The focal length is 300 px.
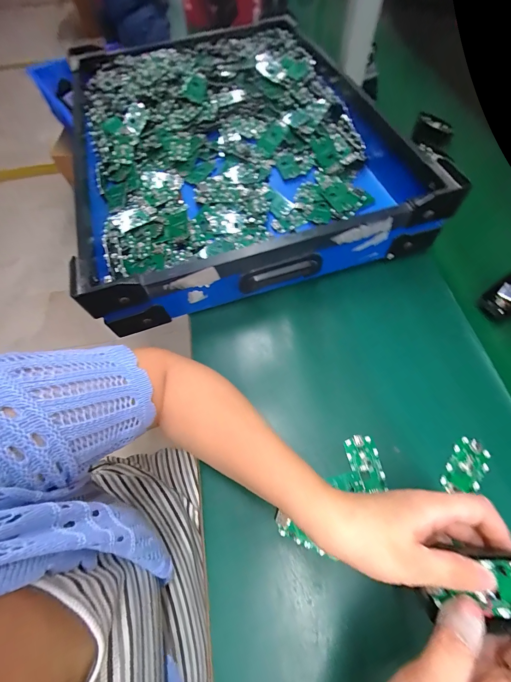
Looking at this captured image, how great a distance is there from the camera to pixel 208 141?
1.794 feet

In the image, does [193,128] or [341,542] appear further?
[193,128]

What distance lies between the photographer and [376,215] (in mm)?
340

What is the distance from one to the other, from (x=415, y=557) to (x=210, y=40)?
0.900 metres

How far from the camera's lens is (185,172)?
521 millimetres

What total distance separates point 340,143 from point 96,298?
0.447 m

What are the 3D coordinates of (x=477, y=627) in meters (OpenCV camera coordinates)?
(0.136, 0.176, 0.185)

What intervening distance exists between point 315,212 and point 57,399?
41.5 centimetres

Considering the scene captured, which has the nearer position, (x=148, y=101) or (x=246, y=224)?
(x=246, y=224)

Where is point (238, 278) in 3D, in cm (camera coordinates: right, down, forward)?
(-2.1, -7.5, 35.8)

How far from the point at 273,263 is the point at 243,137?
36.1cm

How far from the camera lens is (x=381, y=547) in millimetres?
191

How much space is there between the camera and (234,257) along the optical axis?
12.83 inches

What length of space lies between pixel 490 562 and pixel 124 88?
2.751ft

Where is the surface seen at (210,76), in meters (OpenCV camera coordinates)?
(-0.089, -0.518, 0.591)

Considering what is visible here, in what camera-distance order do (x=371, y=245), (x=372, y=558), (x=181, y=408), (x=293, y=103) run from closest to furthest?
(x=372, y=558) < (x=181, y=408) < (x=371, y=245) < (x=293, y=103)

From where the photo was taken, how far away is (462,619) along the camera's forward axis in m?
0.188

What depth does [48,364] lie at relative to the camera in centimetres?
19.6

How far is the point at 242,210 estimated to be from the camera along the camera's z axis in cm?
46.2

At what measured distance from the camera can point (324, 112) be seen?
1.706ft

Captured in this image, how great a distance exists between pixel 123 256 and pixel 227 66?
1.559 ft

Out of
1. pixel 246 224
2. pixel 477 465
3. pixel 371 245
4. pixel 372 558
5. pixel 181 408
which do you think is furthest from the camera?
pixel 246 224

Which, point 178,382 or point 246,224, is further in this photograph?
point 246,224
